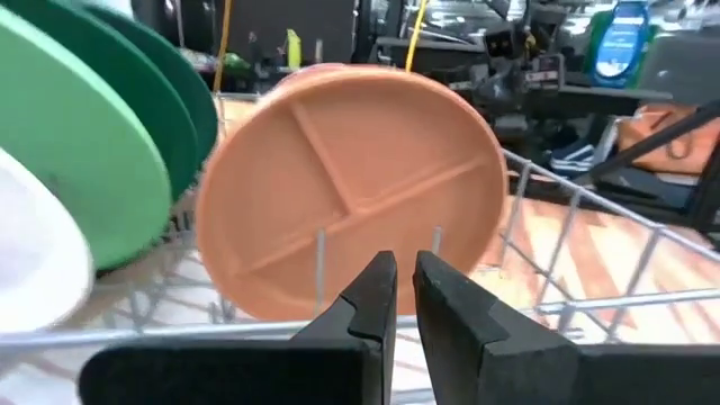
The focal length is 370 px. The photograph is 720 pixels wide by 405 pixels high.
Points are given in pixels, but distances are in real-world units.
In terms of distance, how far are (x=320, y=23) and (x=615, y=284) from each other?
275.5 cm

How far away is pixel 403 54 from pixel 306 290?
0.983 meters

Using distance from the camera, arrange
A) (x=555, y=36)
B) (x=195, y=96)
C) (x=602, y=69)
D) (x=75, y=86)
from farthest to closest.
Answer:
(x=602, y=69), (x=555, y=36), (x=195, y=96), (x=75, y=86)

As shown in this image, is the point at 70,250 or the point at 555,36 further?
the point at 555,36

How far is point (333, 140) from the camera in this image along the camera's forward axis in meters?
0.205

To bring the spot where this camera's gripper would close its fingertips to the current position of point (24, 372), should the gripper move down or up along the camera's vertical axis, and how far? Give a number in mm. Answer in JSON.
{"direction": "down", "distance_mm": 108}

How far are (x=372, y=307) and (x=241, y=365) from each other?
1.50 inches

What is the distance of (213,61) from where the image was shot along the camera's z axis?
7.987ft

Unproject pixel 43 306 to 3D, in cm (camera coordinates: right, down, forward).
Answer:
(-18.9, 5.9, 21.2)

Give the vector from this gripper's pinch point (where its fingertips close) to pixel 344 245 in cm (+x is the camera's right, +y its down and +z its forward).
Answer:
(-2.3, 0.8, 13.6)

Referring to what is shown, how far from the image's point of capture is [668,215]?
67.1 centimetres

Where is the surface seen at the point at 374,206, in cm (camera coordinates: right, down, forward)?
(0.7, 0.0, 23.7)

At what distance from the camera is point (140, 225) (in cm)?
27.3

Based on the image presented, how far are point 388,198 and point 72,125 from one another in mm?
191

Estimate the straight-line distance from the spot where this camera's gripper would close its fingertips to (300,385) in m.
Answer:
0.076

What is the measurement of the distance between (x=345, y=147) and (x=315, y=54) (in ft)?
8.605

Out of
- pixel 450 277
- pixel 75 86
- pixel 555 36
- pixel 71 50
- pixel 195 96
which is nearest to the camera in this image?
pixel 450 277

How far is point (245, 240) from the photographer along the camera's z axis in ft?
0.704

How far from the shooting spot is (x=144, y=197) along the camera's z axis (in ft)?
0.837

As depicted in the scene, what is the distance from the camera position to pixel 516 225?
1.946 feet

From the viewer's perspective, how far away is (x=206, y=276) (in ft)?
1.320

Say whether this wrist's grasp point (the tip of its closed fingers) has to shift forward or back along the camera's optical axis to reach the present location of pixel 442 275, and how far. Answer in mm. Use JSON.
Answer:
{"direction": "back", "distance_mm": 23}

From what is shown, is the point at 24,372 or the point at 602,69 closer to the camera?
the point at 24,372

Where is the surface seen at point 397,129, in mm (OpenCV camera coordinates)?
(20, -44, 209)

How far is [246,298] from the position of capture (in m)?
0.222

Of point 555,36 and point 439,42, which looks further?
point 439,42

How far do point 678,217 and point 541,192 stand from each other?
9.35 inches
